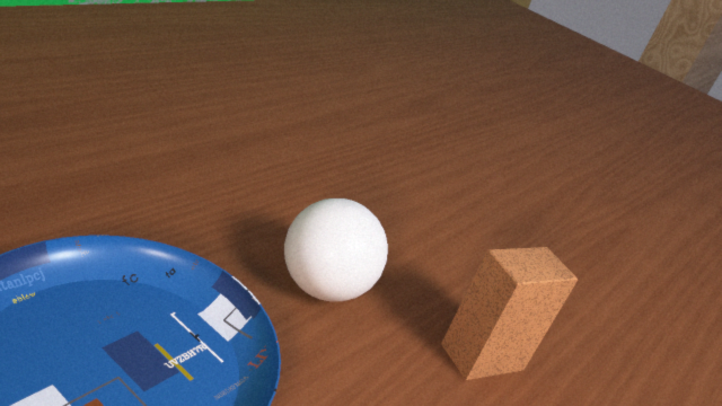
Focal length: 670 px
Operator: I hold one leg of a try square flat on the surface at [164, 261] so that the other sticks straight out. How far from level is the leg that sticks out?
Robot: roughly 41°
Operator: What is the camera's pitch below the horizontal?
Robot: roughly 30°
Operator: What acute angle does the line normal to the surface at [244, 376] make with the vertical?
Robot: roughly 30°
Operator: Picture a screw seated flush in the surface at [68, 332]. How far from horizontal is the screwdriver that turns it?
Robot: roughly 90°
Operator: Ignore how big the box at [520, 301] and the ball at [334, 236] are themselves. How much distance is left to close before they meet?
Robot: roughly 53mm
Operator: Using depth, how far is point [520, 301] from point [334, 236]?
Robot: roughly 116mm
